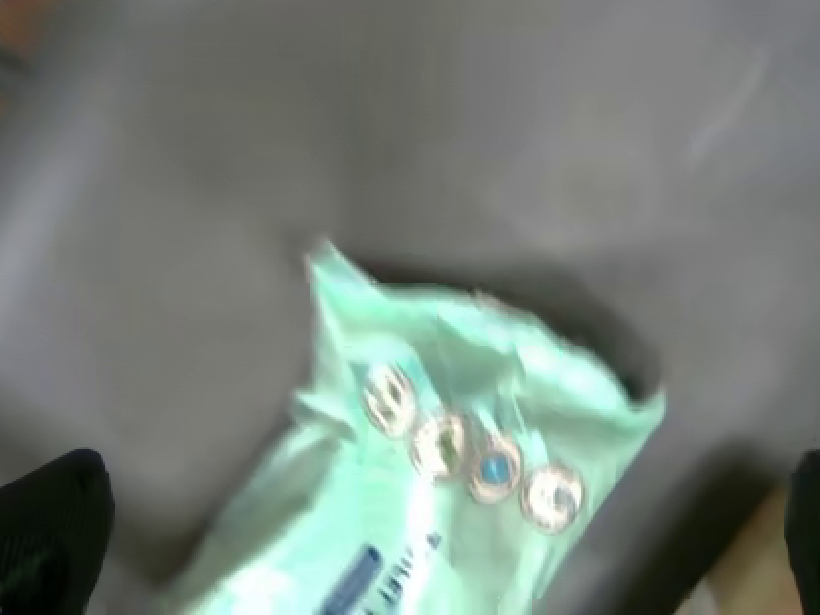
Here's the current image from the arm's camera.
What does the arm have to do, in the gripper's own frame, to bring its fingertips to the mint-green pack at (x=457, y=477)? Right: 4 millimeters, then down: 27 millimeters, then forward: 29 millimeters.
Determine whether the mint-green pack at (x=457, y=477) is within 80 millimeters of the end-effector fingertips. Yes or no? Yes.
